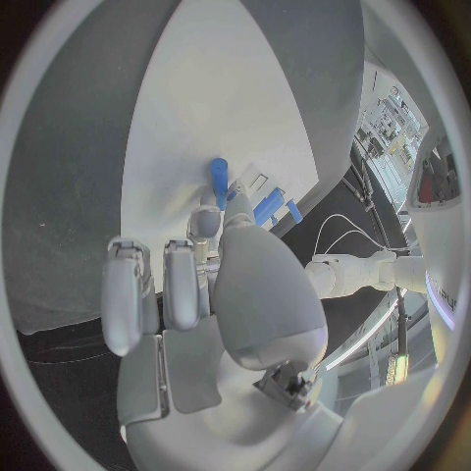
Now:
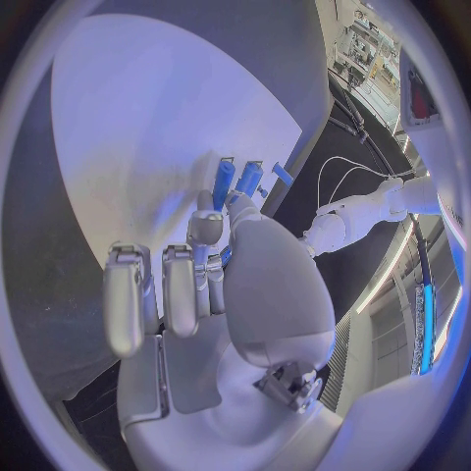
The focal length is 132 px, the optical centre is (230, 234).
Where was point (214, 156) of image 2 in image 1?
[253, 168]
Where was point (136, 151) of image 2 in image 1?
[206, 127]
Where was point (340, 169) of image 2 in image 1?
[340, 227]
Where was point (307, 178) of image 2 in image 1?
[310, 224]
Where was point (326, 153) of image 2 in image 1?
[331, 209]
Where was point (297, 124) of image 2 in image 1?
[317, 172]
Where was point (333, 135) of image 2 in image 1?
[341, 195]
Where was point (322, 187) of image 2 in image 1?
[321, 238]
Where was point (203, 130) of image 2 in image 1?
[256, 143]
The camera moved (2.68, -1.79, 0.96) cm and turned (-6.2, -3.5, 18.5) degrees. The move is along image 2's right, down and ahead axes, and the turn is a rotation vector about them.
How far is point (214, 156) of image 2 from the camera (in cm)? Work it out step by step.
Match in image 1: (253, 168)
Lens distortion: too large to triangulate
Depth by eye ≈ 11.8 cm
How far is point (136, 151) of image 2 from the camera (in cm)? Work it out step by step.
Match in image 1: (206, 127)
Lens distortion: too large to triangulate
Depth by eye ≈ 6.3 cm
